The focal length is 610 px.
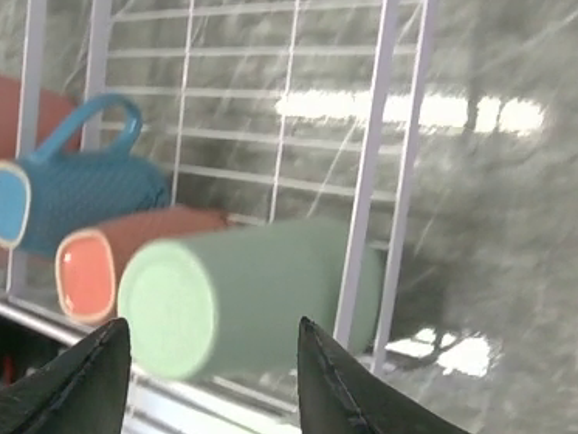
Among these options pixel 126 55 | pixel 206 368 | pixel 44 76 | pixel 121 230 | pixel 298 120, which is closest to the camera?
pixel 206 368

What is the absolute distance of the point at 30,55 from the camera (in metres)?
0.414

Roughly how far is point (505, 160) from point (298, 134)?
0.448 ft

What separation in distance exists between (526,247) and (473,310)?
0.046m

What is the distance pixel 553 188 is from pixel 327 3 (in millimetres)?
186

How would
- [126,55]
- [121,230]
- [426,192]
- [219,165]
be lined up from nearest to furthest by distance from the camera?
[121,230] < [426,192] < [219,165] < [126,55]

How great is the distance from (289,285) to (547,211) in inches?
6.14

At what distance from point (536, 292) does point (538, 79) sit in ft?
0.376

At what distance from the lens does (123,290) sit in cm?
26.5

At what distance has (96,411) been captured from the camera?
0.112 m

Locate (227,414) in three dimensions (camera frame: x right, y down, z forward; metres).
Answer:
(-0.047, 0.150, 0.451)

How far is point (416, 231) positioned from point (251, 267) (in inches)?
5.78

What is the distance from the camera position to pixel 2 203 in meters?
0.359

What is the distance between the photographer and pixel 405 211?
341mm

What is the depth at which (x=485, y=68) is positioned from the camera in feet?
1.181

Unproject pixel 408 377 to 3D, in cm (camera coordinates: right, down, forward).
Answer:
(7.3, 9.9, 37.8)

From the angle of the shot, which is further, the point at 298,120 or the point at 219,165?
the point at 219,165

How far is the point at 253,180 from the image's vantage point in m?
0.443

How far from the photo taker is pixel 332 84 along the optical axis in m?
0.411

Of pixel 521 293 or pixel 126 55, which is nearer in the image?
pixel 521 293

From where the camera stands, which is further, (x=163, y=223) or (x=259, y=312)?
(x=163, y=223)

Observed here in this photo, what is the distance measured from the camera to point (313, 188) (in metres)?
0.416

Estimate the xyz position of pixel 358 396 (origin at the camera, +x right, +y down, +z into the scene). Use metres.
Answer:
(0.011, 0.028, 0.095)
